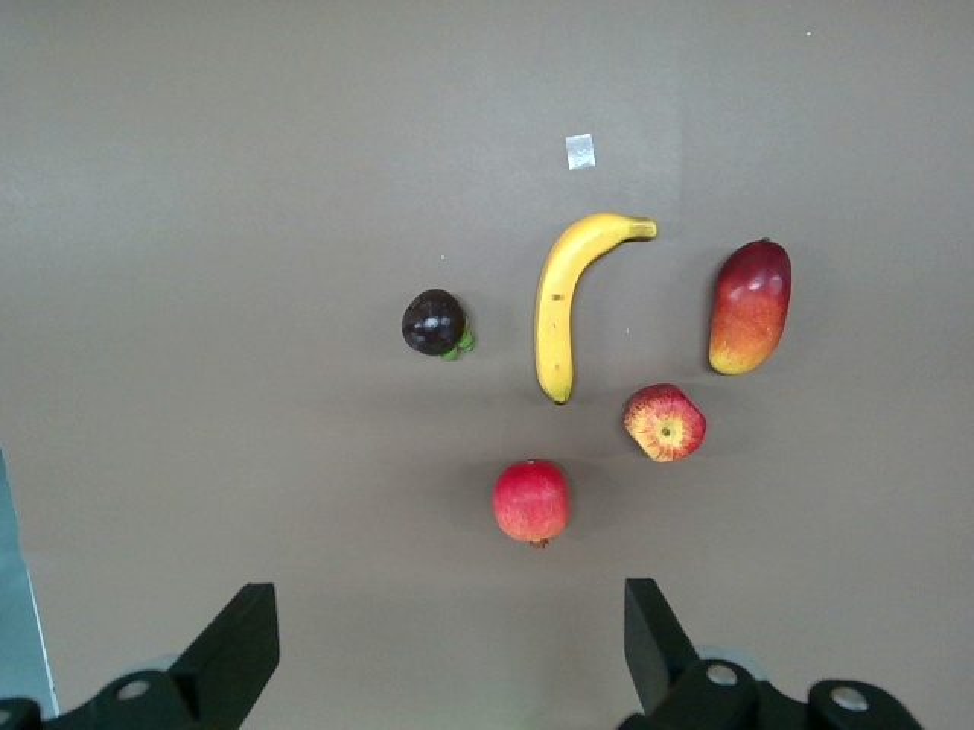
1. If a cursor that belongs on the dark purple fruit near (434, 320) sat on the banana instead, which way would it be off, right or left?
Right.
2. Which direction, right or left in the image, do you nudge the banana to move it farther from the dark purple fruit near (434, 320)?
Right.
